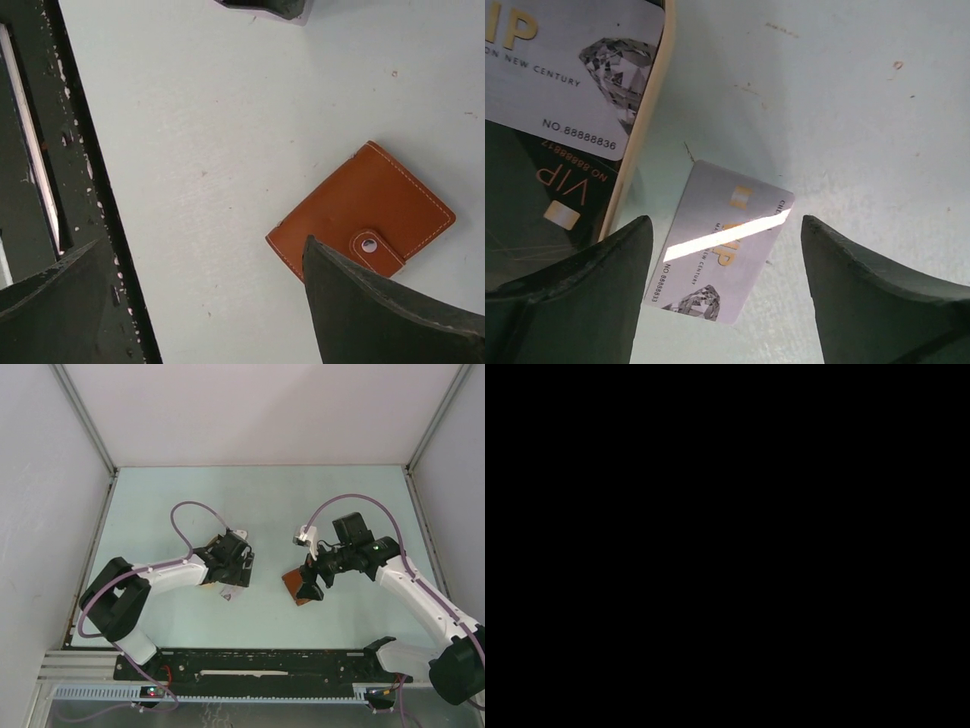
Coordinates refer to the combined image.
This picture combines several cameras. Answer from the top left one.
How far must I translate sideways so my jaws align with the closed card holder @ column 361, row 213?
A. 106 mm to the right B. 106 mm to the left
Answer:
A
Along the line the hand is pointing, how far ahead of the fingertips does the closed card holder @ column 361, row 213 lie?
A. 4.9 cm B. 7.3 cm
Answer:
B
